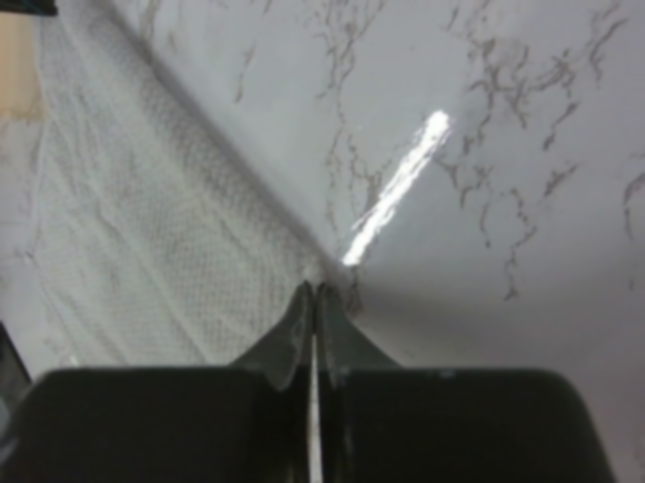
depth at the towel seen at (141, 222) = 21.6cm
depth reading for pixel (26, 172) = 32.7cm
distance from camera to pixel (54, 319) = 34.2cm
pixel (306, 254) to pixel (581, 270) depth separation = 5.3cm
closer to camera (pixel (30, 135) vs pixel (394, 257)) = pixel (394, 257)
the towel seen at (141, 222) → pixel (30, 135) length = 17.4cm
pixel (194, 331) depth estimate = 20.1cm
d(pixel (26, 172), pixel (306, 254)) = 30.4cm
